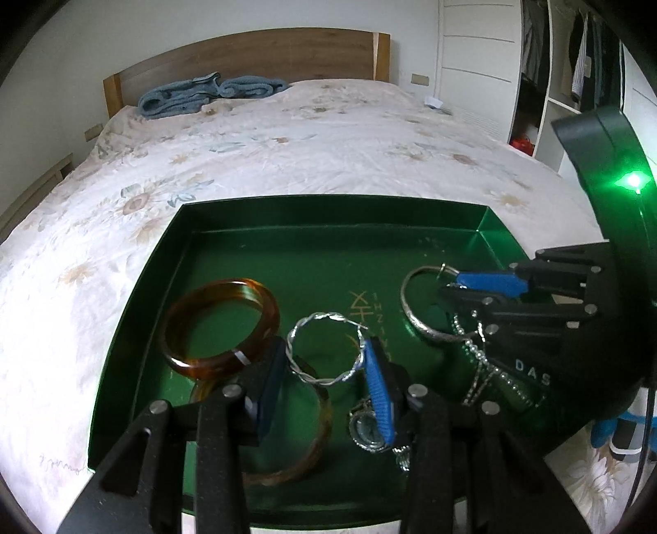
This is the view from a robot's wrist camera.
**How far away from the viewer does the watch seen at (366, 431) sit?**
Around 10.5 centimeters.

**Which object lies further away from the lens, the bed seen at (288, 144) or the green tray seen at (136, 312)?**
The bed.

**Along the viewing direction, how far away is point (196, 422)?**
Around 6.3 centimeters.

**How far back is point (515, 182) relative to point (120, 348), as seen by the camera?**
Around 23.4 centimeters.

